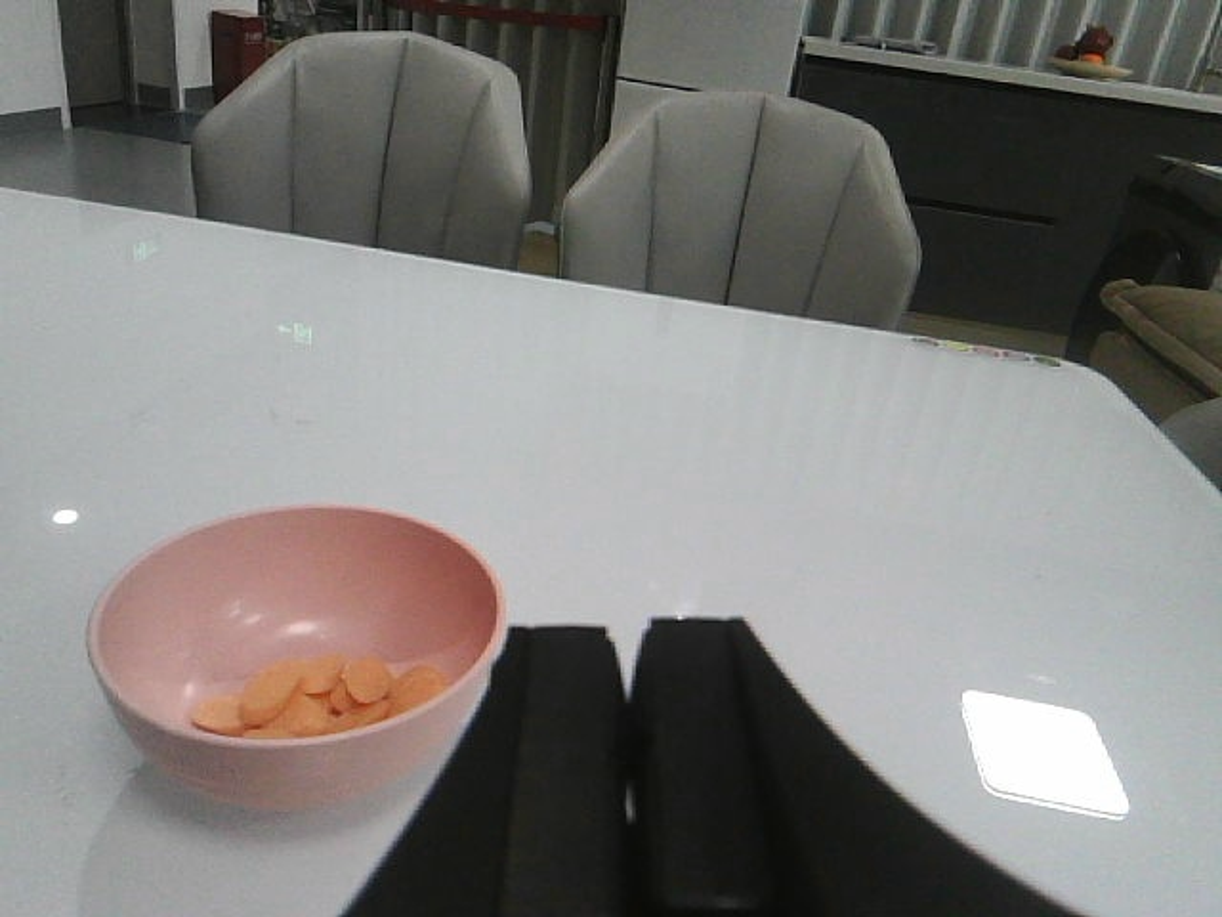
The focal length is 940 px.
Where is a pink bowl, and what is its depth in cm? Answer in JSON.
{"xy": [252, 591], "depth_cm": 37.2}
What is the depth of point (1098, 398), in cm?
79.6
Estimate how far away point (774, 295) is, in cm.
129.2
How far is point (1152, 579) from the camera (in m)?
0.534
